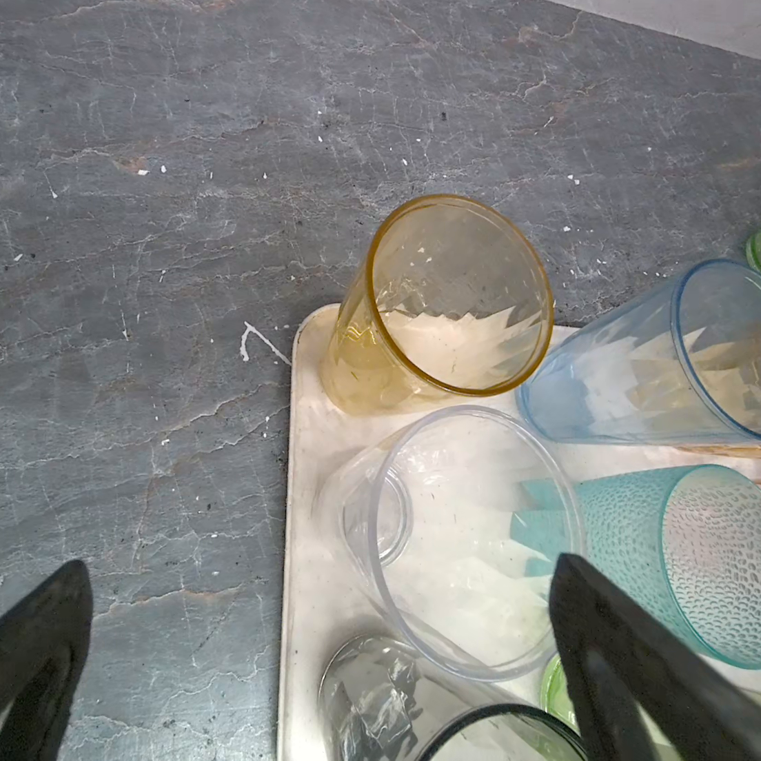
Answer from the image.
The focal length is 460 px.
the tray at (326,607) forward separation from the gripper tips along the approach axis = 0.11 meters
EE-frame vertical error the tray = 0.17 meters down
